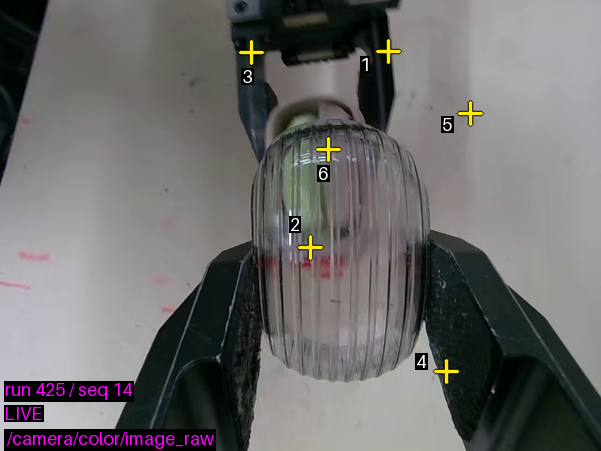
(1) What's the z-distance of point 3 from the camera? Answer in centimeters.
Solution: 16.7 cm.
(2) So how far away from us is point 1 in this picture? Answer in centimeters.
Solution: 16.1 cm.
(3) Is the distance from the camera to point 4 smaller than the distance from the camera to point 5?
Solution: Yes.
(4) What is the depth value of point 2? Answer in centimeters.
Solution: 8.1 cm.
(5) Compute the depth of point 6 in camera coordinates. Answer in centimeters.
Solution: 8.7 cm.
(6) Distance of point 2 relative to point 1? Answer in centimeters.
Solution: 11.9 cm.
